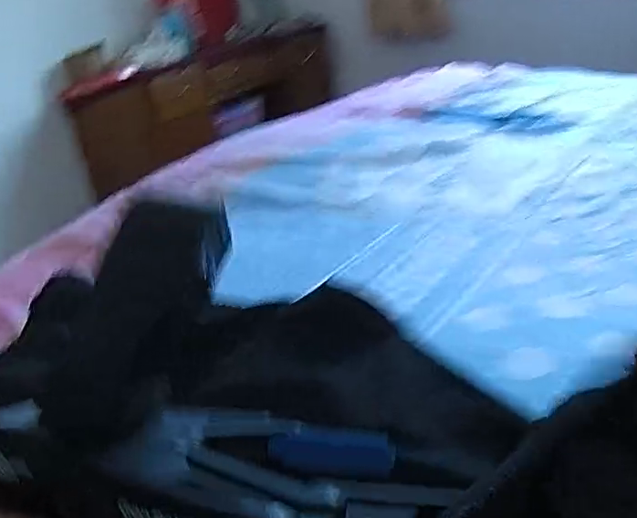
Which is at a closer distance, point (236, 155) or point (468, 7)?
point (236, 155)

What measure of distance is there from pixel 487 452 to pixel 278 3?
116.89 inches

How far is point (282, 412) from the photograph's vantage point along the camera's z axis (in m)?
0.30

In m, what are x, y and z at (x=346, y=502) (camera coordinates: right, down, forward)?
(0.007, 0.069, 0.150)

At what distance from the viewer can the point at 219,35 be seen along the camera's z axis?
8.468 ft

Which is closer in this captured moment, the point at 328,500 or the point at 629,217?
the point at 328,500

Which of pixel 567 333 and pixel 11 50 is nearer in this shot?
pixel 567 333

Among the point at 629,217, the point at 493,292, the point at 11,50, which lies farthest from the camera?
the point at 11,50

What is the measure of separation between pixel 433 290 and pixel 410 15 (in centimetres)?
225.2

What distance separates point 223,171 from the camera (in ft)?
2.58

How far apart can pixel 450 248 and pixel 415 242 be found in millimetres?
35

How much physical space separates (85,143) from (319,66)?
1154mm

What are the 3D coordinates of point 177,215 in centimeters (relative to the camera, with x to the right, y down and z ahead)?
(-4.3, -1.5, 16.9)

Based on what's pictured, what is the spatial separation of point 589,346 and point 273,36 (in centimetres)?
242.4

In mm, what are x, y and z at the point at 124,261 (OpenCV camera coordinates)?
(-59, -1, 165)

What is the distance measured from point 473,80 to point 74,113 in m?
1.70

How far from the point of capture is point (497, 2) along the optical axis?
2197 millimetres

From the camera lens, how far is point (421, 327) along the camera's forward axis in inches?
14.81

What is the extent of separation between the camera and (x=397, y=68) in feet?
8.50

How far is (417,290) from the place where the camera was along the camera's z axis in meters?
0.42

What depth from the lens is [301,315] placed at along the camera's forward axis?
373mm

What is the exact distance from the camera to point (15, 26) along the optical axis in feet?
6.53

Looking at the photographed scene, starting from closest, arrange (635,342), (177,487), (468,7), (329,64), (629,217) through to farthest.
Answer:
(177,487) → (635,342) → (629,217) → (468,7) → (329,64)
